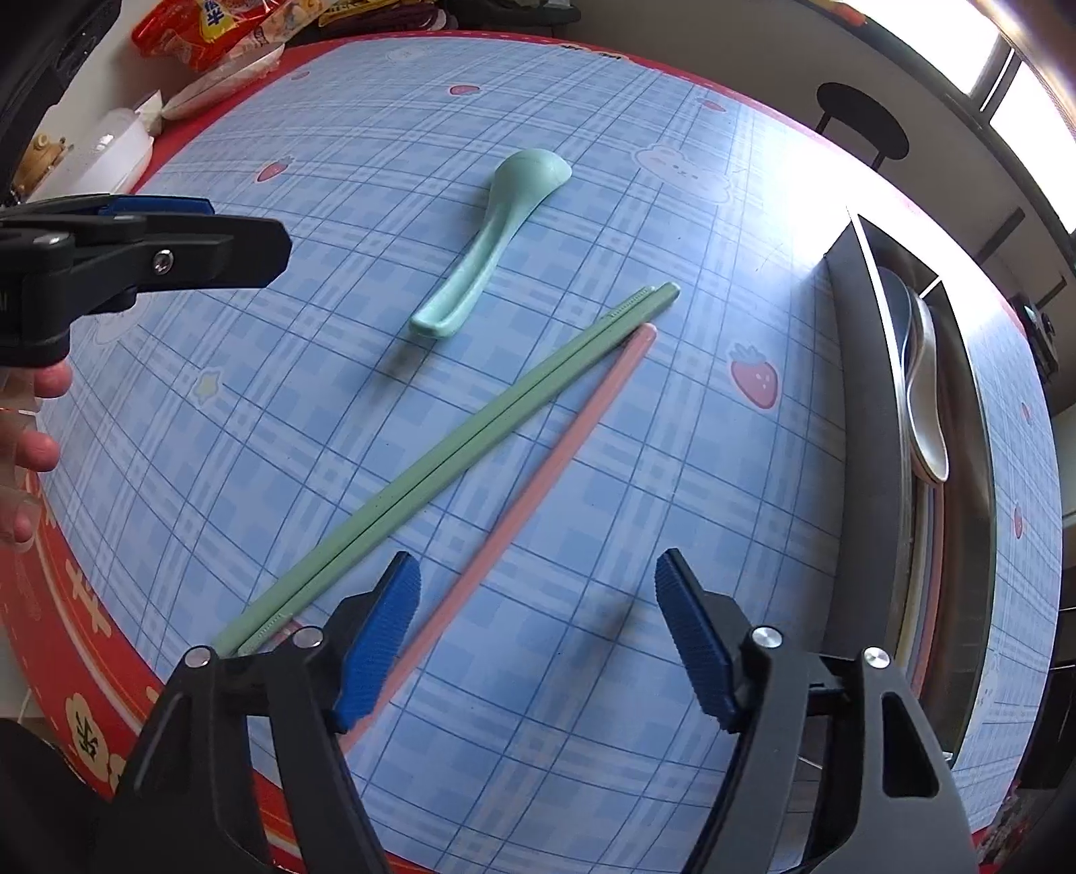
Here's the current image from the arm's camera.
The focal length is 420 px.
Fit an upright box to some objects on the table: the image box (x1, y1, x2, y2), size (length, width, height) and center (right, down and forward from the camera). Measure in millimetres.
1. mint green spoon: [410, 149, 572, 339], [124, 31, 18], [-21, -88, 164] mm

